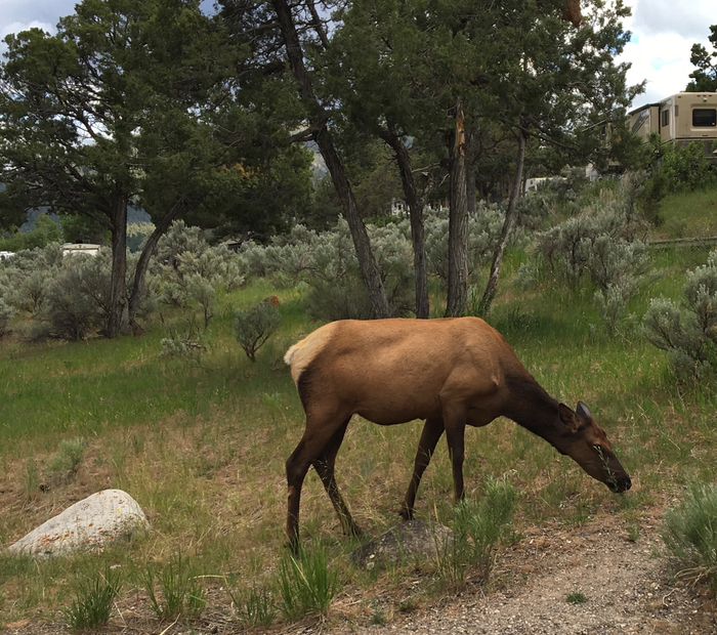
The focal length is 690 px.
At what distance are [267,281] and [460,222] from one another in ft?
53.5

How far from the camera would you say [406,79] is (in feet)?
33.9

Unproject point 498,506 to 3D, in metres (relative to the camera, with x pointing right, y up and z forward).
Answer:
(0.88, -1.19, 4.36)

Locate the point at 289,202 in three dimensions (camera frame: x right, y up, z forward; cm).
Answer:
(-146, 244, 1459)

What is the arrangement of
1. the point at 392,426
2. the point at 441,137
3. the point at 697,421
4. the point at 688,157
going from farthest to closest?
the point at 688,157 → the point at 441,137 → the point at 392,426 → the point at 697,421

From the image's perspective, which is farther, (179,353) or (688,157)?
(688,157)

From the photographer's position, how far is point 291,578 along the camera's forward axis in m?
3.85

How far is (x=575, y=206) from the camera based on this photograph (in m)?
21.1

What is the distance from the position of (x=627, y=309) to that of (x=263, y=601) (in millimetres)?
9314

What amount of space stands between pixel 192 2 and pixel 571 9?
260 inches

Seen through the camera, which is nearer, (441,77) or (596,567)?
(596,567)

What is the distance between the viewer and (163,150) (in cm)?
1095

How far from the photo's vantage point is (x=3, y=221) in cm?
1906

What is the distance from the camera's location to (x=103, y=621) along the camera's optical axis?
12.4 feet

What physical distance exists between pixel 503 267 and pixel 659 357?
30.8 feet

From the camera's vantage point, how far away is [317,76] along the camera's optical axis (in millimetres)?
11250

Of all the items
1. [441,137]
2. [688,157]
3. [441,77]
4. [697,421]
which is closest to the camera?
[697,421]

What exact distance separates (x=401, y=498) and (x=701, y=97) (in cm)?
3035

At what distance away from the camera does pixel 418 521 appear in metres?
4.78

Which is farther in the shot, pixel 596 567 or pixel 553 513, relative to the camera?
pixel 553 513

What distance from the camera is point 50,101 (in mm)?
18578

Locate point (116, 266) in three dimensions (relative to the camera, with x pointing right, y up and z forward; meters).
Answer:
(-6.95, 1.45, 19.77)

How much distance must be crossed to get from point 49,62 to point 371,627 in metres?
18.5
